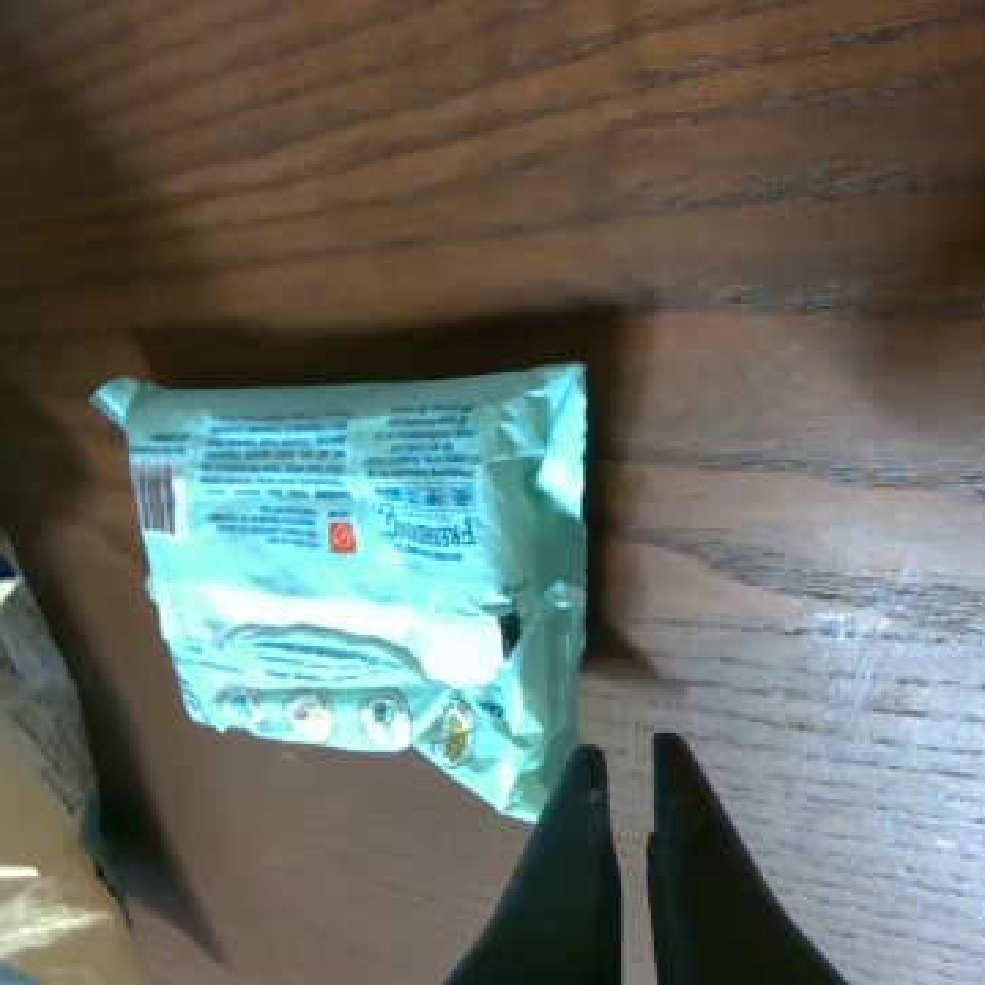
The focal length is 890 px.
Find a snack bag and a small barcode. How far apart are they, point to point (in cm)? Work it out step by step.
Snack bag: pixel (365, 529), depth ≈ 14.4 cm
Small barcode: pixel (157, 480), depth ≈ 17.2 cm
Offset in the image plane ≈ 4.9 cm
Depth offset = 17.2 - 14.4 = 2.8 cm
Distance = sqrt(offset in the image plane^2 + depth offset^2) = sqrt(4.9^2 + 2.8^2) = 5.6 cm
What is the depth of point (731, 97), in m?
0.121
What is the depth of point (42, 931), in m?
0.256
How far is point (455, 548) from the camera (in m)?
0.137
